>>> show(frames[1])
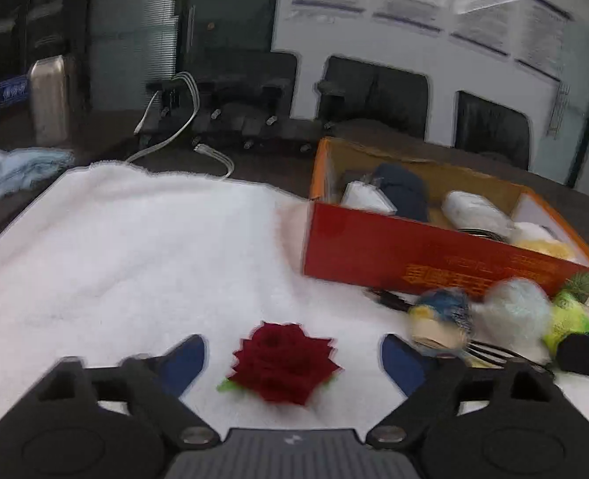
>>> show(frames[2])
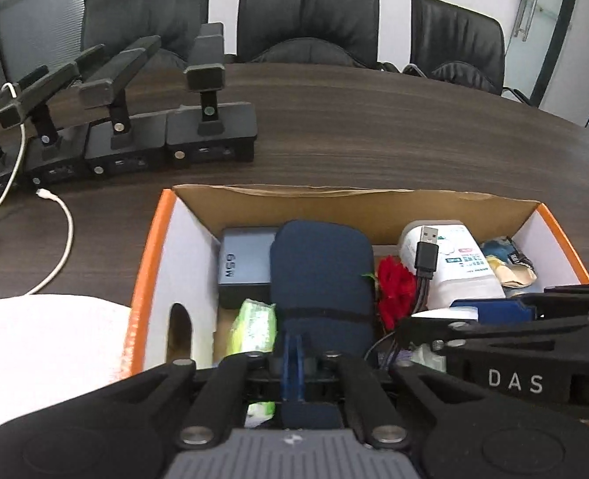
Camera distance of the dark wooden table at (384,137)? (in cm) 42.6
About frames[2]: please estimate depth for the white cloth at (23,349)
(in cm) 18.0
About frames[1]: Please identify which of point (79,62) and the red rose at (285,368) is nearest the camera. red rose at (285,368)
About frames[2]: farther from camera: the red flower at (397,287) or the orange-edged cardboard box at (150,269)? red flower
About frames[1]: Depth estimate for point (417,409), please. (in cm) 6.8
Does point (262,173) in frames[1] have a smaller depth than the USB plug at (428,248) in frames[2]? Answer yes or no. no
